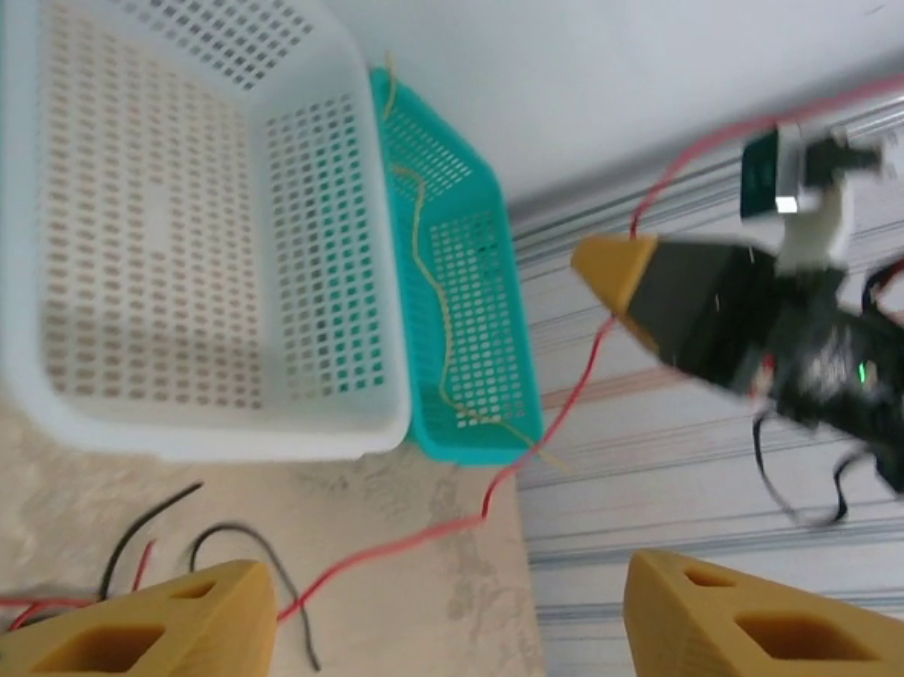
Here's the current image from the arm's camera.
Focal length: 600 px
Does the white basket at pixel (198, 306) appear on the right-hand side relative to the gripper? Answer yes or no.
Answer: No.
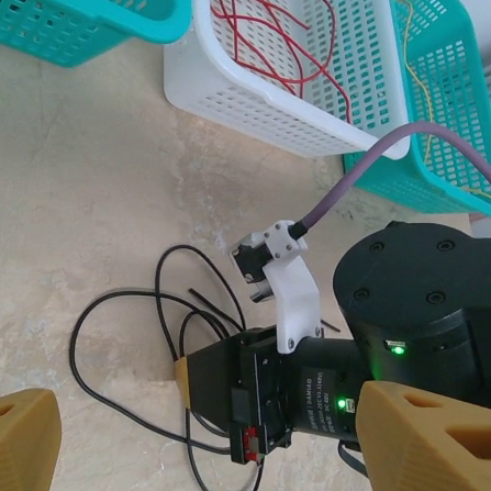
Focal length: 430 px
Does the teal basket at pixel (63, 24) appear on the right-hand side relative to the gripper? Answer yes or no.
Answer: No.
